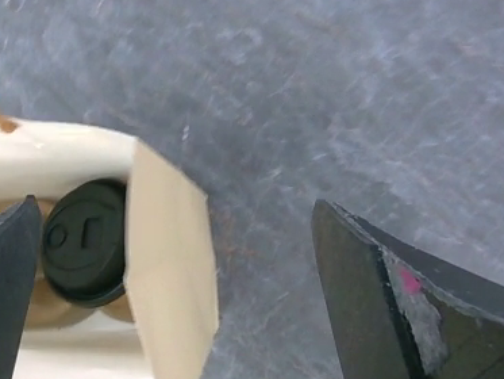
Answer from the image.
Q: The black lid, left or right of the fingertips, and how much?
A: 6.1 cm to the left
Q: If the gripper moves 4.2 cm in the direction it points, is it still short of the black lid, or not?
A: yes
